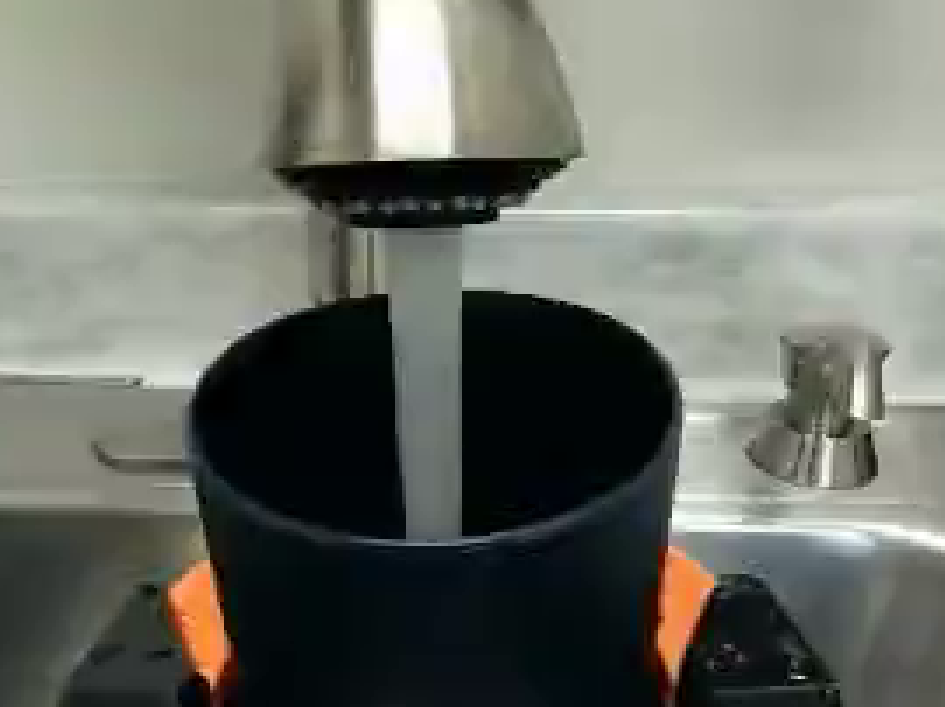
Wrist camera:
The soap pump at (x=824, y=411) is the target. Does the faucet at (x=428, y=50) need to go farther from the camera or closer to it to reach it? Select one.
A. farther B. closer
A
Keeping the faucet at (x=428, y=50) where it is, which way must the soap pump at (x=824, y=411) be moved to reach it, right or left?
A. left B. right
A
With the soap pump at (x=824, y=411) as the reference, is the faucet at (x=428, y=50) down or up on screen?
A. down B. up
B
